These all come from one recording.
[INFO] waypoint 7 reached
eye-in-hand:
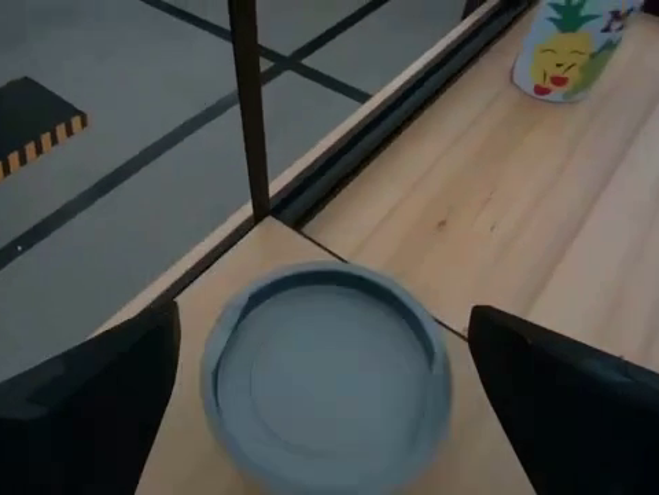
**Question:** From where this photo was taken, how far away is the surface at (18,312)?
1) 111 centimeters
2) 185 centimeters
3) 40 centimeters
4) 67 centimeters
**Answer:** 1) 111 centimeters

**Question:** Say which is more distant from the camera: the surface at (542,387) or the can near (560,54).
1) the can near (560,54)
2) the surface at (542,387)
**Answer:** 1) the can near (560,54)

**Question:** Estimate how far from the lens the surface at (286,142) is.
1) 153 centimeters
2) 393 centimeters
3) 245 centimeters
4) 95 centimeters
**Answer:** 1) 153 centimeters

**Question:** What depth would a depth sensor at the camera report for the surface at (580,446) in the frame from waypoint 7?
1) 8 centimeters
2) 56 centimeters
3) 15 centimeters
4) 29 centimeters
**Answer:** 1) 8 centimeters

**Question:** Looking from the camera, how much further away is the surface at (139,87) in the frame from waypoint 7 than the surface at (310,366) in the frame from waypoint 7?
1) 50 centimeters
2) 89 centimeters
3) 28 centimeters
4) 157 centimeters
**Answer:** 4) 157 centimeters

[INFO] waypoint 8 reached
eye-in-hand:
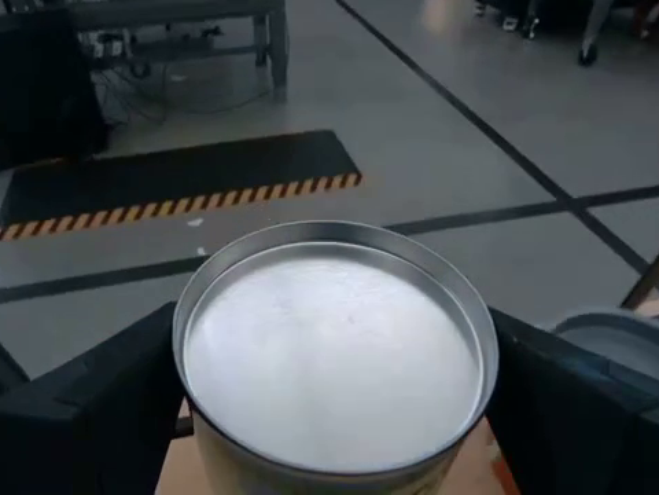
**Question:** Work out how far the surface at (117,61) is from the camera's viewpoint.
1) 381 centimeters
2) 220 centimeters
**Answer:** 2) 220 centimeters

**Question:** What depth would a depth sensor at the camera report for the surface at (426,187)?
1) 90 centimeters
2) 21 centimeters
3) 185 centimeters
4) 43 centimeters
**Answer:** 3) 185 centimeters

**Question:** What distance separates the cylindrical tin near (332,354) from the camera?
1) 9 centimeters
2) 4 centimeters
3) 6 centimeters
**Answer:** 1) 9 centimeters

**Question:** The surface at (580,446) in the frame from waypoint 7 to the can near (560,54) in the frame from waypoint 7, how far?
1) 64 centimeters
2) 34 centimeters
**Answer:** 2) 34 centimeters

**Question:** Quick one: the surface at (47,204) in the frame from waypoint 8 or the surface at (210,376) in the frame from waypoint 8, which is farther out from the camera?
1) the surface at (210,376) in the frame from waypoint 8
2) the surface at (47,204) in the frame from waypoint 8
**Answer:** 2) the surface at (47,204) in the frame from waypoint 8

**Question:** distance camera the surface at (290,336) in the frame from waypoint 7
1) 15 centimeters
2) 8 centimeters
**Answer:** 1) 15 centimeters

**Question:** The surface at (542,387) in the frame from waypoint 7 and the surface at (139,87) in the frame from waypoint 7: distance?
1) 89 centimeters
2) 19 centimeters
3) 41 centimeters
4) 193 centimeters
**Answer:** 4) 193 centimeters

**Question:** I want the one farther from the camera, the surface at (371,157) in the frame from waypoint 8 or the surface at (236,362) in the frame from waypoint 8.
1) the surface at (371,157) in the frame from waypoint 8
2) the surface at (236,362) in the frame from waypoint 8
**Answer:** 1) the surface at (371,157) in the frame from waypoint 8

